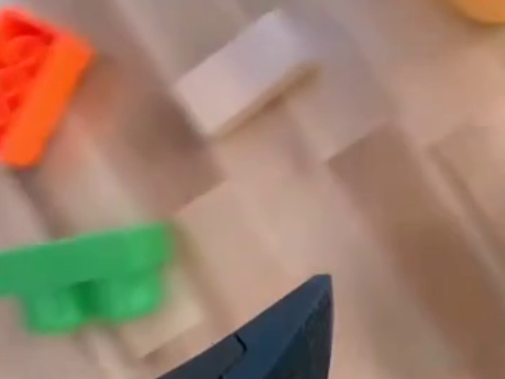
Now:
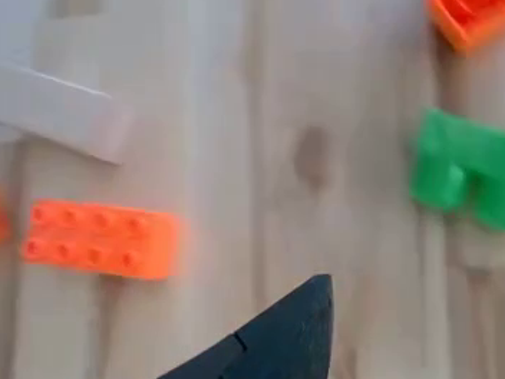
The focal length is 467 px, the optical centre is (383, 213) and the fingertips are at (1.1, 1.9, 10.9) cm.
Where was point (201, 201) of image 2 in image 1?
out of view
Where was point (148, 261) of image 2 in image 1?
out of view
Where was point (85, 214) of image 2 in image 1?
out of view
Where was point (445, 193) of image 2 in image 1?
[61, 316]
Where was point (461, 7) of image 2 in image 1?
out of view
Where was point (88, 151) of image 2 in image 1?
out of view
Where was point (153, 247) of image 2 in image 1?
out of view
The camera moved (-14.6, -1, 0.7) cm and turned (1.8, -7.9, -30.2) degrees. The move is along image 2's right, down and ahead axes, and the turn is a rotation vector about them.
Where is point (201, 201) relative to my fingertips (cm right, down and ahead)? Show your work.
Match in image 1: out of view, so can't triangulate
Depth by eye ≈ 23.9 cm
Right of the camera = (x - centre x) * depth / focal length = (201 - 383) * 23.9 / 467 = -9.3 cm
Down from the camera = (y - centre y) * depth / focal length = (201 - 213) * 23.9 / 467 = -0.6 cm
Offset = (right, down, depth) - fingertips = (-9.3, -0.6, 23.9) - (1.1, 1.9, 10.9) = (-10.4, -2.5, 13.0) cm
Would closing now pinch that exact spot? no
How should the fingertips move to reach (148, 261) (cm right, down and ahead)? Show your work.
Match in image 1: out of view, so can't triangulate
Depth by eye ≈ 21.7 cm
Right of the camera = (x - centre x) * depth / focal length = (148 - 383) * 21.7 / 467 = -10.9 cm
Down from the camera = (y - centre y) * depth / focal length = (261 - 213) * 21.7 / 467 = 2.2 cm
Offset = (right, down, depth) - fingertips = (-10.9, 2.2, 21.7) - (1.1, 1.9, 10.9) = (-12.0, 0.3, 10.8) cm
Would closing now pinch that exact spot? no
